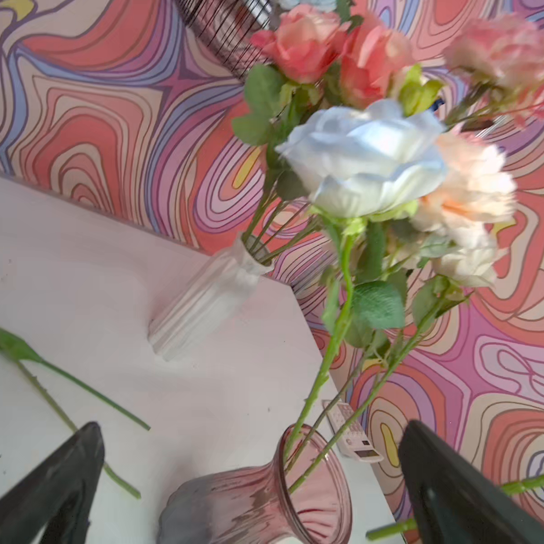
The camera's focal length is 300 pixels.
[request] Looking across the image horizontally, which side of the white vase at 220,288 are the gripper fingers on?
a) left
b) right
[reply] b
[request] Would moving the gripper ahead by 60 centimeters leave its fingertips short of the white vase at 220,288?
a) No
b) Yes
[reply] a
